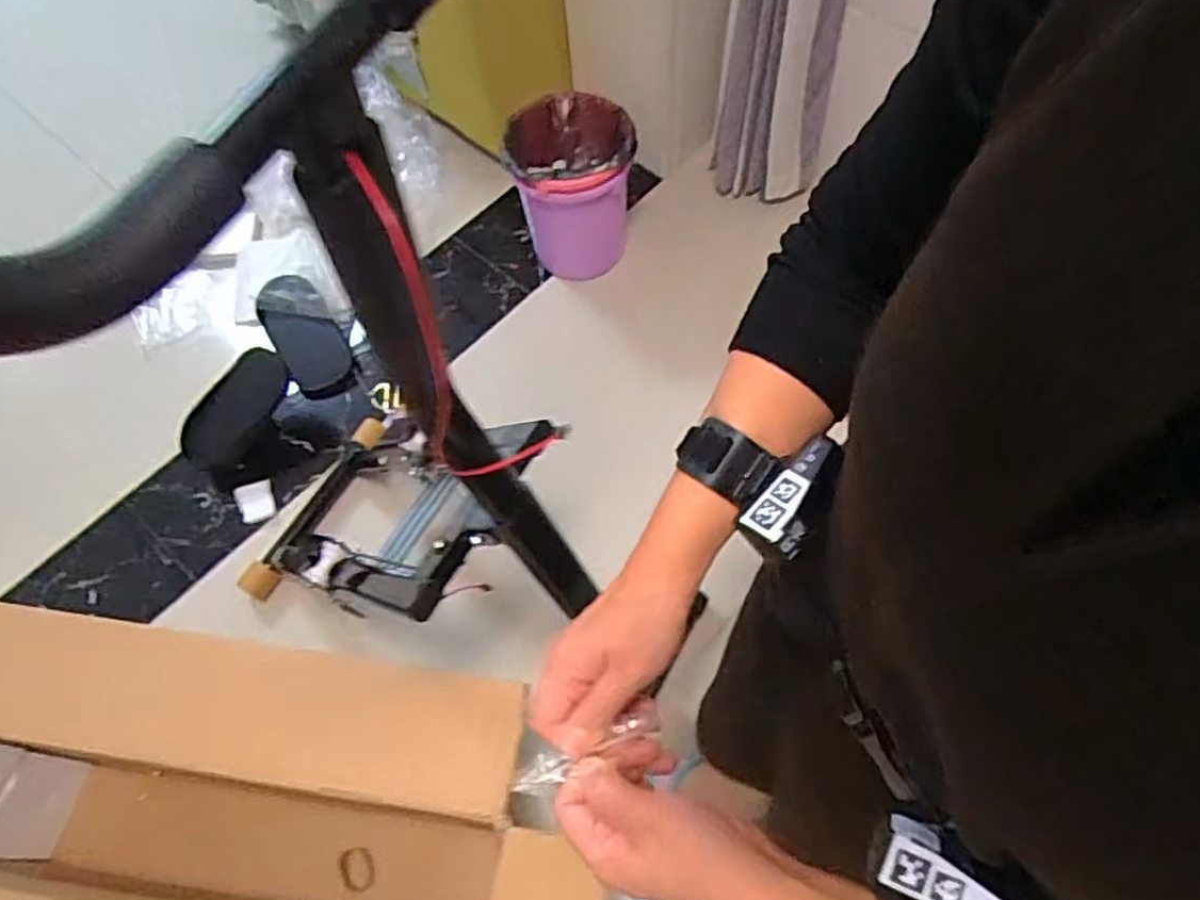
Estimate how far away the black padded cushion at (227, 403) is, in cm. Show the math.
Opposite edges: (283, 360), (191, 463)
Real size: about 26.4 cm
Apparent size = sqrt((283 - 191)^2 + (463 - 360)^2) = 138 px
Focal length: about 760 px
Depth = focal length * real size / apparent size = 760 * 26.4 / 138 = 145.4 cm
